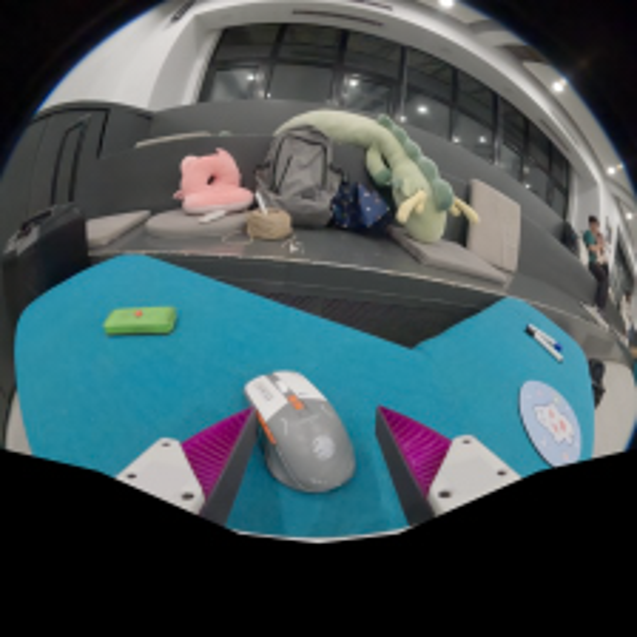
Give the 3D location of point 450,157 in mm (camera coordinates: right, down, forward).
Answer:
(1030, -1246, 1428)

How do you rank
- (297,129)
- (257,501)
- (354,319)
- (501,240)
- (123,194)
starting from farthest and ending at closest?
(501,240) > (123,194) > (297,129) > (354,319) > (257,501)

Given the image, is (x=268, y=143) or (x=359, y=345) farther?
(x=268, y=143)

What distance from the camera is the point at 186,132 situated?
3.815ft

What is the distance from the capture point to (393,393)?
0.264 metres

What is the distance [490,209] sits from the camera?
1.041 m

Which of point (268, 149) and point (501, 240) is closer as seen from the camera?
point (268, 149)

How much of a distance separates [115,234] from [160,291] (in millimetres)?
539

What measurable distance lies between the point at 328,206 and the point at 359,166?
1.007 feet

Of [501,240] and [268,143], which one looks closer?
[268,143]

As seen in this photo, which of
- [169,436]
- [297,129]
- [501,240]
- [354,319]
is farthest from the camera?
[501,240]

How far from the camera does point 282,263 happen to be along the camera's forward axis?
0.598 metres

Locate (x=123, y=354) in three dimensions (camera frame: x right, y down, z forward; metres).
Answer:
(-0.242, 0.045, 0.234)

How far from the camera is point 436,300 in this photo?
0.689 m

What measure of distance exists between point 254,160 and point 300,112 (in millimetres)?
759

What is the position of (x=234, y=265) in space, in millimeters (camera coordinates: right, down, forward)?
(-207, -127, 582)

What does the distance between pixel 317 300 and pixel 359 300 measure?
115mm

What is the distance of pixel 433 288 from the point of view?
2.199ft

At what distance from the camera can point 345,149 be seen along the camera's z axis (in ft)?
3.018

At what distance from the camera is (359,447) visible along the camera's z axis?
0.655ft

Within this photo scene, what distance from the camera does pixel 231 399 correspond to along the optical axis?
0.223m

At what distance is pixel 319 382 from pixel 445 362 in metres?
0.192

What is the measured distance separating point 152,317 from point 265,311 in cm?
17.2
